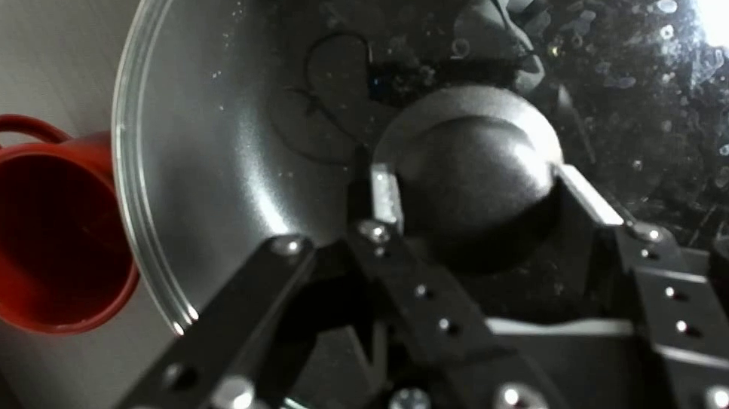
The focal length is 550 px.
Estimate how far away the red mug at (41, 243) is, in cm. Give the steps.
True size ≈ 11.8 cm
Edge pixels: (14, 115), (60, 334)
Apparent size = √((60 - 14)² + (334 - 115)²) = 224 px
Distance from the camera = focal length × true size / apparent size = 550 × 11.8 / 224 = 29.0 cm
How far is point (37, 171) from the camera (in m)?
0.29
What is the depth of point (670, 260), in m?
0.11
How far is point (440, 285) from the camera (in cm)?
9.9
